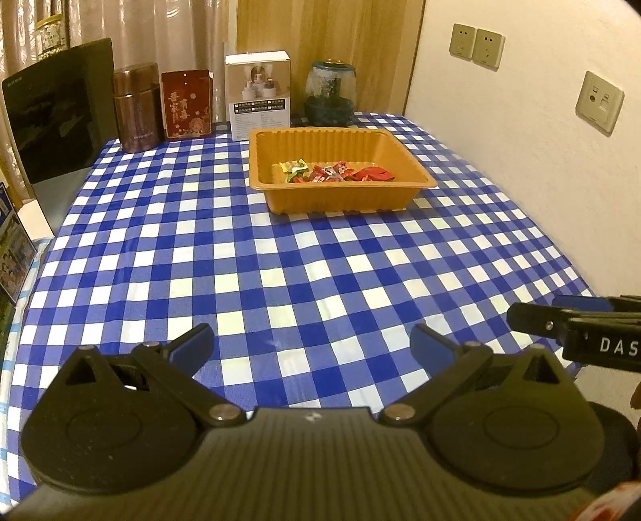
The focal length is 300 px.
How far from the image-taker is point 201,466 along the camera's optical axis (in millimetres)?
42

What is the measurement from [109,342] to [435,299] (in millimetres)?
372

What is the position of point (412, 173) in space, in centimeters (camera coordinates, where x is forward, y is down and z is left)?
(45.5, -13.0, -16.1)

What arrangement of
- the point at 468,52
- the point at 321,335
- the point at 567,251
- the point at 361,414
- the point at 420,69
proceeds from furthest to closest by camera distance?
1. the point at 420,69
2. the point at 468,52
3. the point at 567,251
4. the point at 321,335
5. the point at 361,414

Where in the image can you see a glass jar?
[330,96]

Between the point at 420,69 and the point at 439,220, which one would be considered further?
the point at 420,69

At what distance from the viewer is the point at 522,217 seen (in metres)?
0.49

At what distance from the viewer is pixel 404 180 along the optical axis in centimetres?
47.6

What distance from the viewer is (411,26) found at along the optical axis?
623 mm

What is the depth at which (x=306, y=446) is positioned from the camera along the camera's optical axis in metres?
0.05

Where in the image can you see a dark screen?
[56, 120]

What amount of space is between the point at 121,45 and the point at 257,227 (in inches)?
55.71

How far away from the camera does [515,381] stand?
0.06m

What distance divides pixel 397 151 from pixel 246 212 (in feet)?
0.94

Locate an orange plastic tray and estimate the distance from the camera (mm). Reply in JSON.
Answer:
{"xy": [340, 200], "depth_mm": 423}

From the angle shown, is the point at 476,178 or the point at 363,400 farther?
the point at 476,178

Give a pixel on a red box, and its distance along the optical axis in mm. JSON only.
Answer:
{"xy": [186, 104], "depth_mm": 545}

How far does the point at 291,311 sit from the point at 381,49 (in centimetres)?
74.2

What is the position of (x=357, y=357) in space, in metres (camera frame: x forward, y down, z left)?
(0.277, 0.101, -0.043)

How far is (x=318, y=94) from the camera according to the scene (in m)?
0.62

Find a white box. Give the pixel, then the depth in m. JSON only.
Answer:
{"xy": [258, 94], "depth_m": 0.552}

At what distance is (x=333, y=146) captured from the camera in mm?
540

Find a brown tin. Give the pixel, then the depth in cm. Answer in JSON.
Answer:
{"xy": [136, 108], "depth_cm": 49.4}
